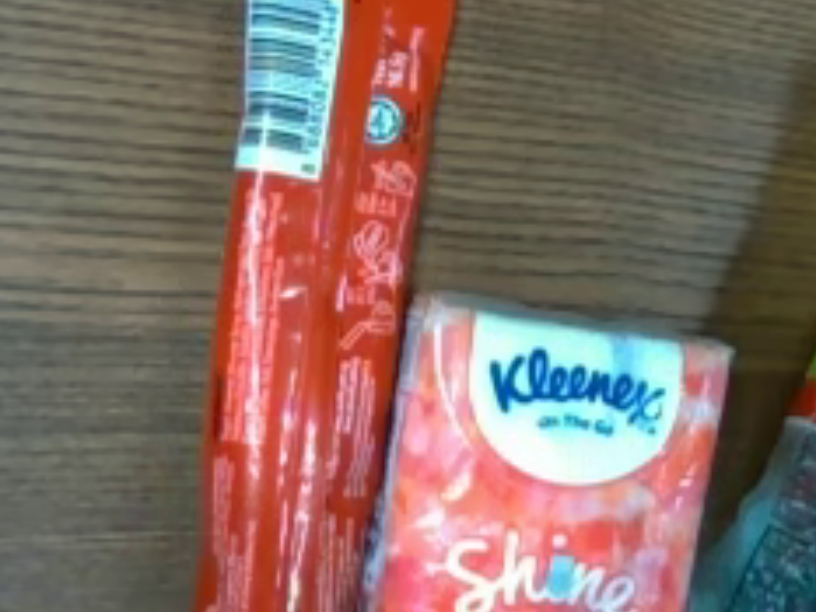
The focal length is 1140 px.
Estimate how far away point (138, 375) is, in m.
0.183
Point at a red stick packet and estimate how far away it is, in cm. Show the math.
Pixel: (348, 29)
Edge pixels: (208, 391), (385, 413)
Size in the image = √((385 − 208)² + (413 − 391)²) = 178 px
Real size ≈ 2.8 cm
Distance = focal length × real size / size in the image = 1140 × 2.8 / 178 = 17.9 cm
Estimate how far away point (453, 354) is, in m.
0.174
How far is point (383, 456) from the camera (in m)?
0.184
